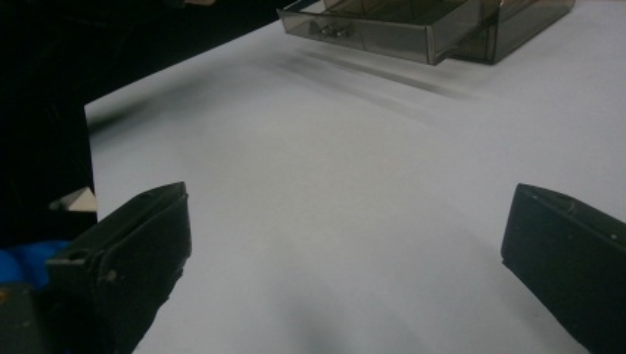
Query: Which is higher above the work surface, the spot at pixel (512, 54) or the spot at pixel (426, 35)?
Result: the spot at pixel (426, 35)
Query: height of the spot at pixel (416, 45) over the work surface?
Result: approx. 44 mm
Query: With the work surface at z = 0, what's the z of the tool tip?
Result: approx. 63 mm
